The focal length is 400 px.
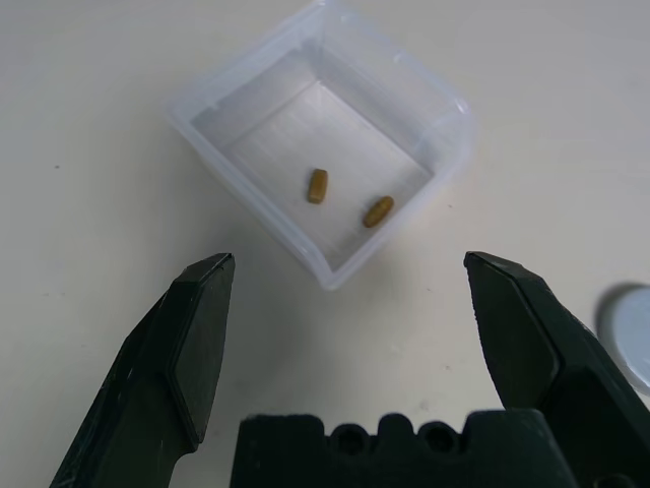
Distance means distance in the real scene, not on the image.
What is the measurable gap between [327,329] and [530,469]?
0.130 m

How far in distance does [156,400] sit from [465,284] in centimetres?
15.4

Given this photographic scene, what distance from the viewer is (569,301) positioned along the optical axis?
191 millimetres

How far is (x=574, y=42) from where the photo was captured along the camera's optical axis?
0.831ft

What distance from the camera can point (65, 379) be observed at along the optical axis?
0.559 feet

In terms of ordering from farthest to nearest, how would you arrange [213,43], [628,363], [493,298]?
1. [213,43]
2. [628,363]
3. [493,298]

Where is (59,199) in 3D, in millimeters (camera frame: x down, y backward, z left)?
(-22, -202, 132)

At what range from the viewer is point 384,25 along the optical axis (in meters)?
0.255

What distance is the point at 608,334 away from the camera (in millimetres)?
184

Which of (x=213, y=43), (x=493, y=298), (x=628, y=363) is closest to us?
(x=493, y=298)

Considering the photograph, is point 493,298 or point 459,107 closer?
point 493,298

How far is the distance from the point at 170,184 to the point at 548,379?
7.38 inches

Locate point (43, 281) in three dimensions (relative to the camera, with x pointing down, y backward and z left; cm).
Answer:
(1.8, -18.6, 12.9)

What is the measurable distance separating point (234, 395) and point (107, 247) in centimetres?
9.5

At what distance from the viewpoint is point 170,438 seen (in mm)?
82

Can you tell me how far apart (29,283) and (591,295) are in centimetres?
26.8

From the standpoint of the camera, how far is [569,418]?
7.8 centimetres

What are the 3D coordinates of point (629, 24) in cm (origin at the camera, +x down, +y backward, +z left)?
(-14.3, -26.0, -20.5)

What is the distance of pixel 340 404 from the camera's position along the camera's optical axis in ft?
0.559

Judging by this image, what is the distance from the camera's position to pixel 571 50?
0.822ft

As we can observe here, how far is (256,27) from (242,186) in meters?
0.120

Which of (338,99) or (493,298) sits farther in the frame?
(338,99)

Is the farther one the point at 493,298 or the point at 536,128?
the point at 536,128
